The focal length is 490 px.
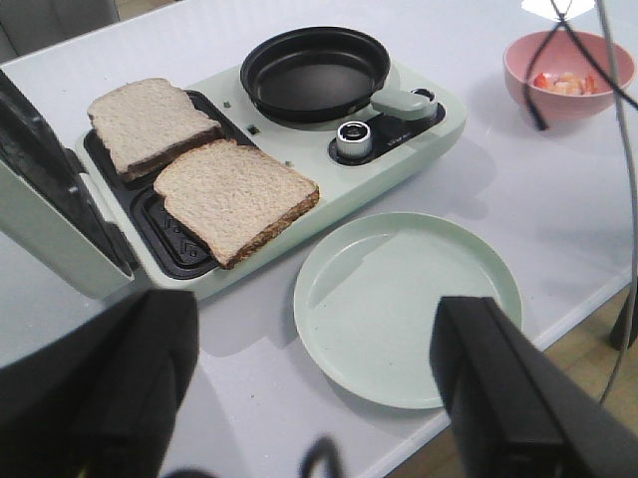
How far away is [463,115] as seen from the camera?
49.3cm

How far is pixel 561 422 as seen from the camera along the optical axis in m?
0.072

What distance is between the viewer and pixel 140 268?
407 millimetres

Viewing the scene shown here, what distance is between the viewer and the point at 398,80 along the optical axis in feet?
1.774

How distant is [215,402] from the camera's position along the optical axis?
384 mm

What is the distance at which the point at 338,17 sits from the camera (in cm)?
77.0

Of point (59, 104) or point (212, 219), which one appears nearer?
point (212, 219)

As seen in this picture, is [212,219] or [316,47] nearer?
[212,219]

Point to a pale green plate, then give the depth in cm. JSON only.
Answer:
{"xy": [408, 304], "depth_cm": 41.7}

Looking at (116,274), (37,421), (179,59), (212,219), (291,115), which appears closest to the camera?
(37,421)

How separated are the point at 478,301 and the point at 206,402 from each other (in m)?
0.330

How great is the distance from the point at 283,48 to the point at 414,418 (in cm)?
43.7

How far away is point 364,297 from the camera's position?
1.395ft

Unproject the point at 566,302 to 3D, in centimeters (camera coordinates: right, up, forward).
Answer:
(20.7, -7.2, 41.4)

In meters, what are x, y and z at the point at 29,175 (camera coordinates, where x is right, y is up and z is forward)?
(-0.188, 0.027, 0.319)

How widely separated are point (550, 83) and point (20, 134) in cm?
54.8

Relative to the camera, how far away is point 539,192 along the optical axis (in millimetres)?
495

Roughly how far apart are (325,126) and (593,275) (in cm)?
28.1
